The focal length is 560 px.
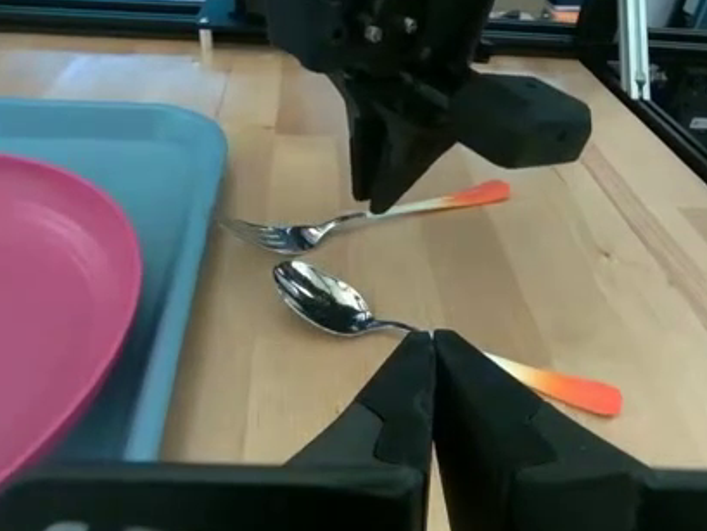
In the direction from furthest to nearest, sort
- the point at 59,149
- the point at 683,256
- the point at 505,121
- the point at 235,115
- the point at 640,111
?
the point at 640,111 → the point at 235,115 → the point at 59,149 → the point at 683,256 → the point at 505,121

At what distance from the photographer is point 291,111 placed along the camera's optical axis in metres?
0.462

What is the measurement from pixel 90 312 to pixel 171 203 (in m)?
0.112

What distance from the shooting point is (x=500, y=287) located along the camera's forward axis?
0.306 m

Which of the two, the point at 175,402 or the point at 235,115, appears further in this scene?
the point at 235,115

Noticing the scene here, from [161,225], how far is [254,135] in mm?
127

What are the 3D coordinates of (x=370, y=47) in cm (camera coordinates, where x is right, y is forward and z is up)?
(0.7, 23.0, 9.0)

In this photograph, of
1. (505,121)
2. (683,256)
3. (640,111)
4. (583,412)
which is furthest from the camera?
(640,111)

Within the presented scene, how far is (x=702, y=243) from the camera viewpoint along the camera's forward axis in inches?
13.75

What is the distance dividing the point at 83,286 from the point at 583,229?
290 millimetres

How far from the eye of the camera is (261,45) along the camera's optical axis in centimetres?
57.2

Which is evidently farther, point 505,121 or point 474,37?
point 474,37

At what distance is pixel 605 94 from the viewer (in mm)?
531

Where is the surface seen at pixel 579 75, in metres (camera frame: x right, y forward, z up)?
(0.236, 0.570, 0.198)

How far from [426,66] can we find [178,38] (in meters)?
0.412

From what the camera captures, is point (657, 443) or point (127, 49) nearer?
point (657, 443)

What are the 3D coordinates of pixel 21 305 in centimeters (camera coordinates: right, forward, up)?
(-15.3, 26.3, -1.8)

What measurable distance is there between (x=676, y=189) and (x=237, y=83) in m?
0.369

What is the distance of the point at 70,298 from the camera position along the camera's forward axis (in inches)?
10.39

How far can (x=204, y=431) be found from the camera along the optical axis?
229mm

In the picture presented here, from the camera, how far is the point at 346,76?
257 mm

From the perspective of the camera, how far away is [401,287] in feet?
0.992

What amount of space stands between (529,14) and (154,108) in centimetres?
47.3
